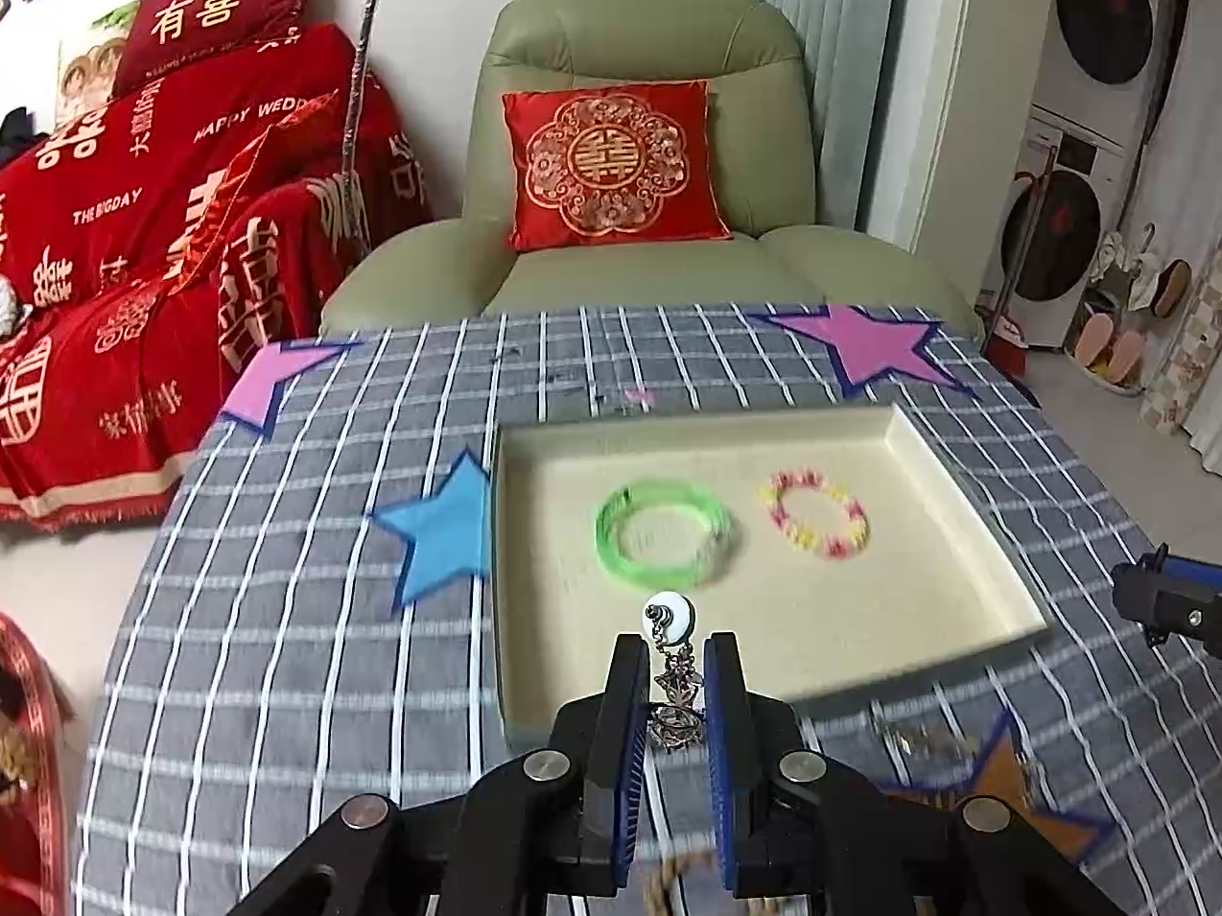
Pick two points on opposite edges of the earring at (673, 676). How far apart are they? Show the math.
Actual span ~ 3.6 cm
Opposite edges: (669, 592), (678, 749)
Span in the image = sqrt((678 - 669)**2 + (749 - 592)**2) = 157 px
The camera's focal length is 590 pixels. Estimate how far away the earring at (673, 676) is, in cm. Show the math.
Depth = focal length * actual span / span in the image = 590 * 3.6 / 157 = 13.5 cm
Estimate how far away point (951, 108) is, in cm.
95.8
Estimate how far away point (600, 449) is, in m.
0.390
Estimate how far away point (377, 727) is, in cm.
24.4
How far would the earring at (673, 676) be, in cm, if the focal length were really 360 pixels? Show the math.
Depth = focal length * actual span / span in the image = 360 * 3.6 / 157 = 8.3 cm
